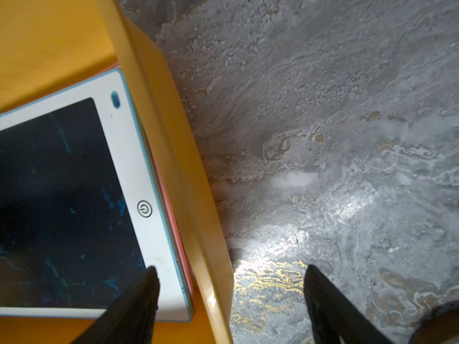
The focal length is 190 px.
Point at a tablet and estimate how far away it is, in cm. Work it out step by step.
Pixel: (62, 182)
Endpoints: (31, 103), (87, 317)
Size in the image = sqrt((87 - 31)^2 + (317 - 103)^2) = 221 px
Actual size ≈ 16.5 cm
Depth = focal length * actual size / size in the image = 190 * 16.5 / 221 = 14.2 cm
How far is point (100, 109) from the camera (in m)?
0.121
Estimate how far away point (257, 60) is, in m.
0.134
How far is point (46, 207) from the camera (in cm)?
15.0
